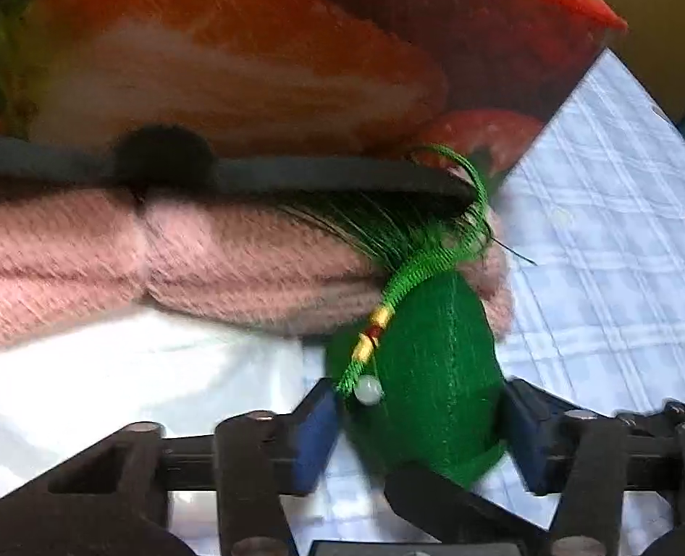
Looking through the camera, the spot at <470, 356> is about 140 mm away.
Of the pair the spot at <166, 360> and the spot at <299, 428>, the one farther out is the spot at <166, 360>.
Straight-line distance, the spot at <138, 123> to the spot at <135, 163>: 31 mm.
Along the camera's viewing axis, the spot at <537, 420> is 107 mm out.
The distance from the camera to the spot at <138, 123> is 177 mm.
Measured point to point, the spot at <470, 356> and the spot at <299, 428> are 56 mm apart.
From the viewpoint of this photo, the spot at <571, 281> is 258 mm away.
